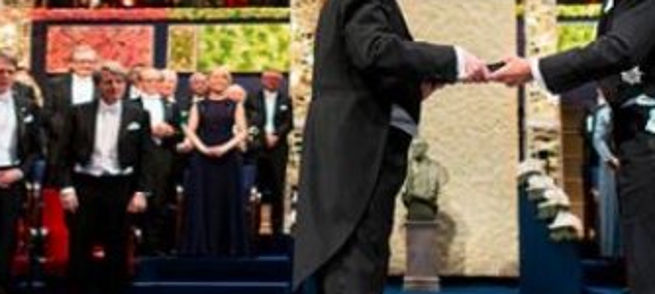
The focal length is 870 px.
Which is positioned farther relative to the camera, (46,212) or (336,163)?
(46,212)

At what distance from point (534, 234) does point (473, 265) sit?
210cm

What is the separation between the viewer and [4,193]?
16.9 feet

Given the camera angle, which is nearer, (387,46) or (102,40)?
(387,46)

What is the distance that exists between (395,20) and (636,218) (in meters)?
0.79

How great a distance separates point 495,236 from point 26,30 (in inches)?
259

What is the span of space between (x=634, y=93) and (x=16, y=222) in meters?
4.03

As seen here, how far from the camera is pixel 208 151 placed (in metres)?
6.69

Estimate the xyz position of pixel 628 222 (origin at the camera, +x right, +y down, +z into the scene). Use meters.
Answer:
(0.77, 0.20, 2.27)

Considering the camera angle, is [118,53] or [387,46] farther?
[118,53]

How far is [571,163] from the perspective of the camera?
11.0 m

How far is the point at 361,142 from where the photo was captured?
2.18m

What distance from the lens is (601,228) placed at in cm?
648

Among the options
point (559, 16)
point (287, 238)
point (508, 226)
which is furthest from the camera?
point (559, 16)

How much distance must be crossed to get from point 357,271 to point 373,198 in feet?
0.61

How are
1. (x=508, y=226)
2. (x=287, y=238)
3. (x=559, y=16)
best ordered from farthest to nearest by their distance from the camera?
(x=559, y=16) → (x=508, y=226) → (x=287, y=238)

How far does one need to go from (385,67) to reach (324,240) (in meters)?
0.45

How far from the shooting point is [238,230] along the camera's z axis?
22.1ft

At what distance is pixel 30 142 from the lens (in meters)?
5.45

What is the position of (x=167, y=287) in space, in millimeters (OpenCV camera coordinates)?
(-1189, 1041, 6316)

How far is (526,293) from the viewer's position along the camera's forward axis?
25.2 feet

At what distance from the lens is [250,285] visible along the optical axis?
20.8 ft

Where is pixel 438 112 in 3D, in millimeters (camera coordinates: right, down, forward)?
(1218, -374, 9774)
